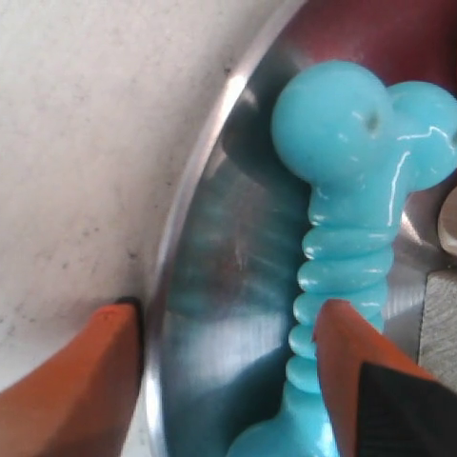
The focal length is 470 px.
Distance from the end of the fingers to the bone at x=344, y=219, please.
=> 4.0 cm
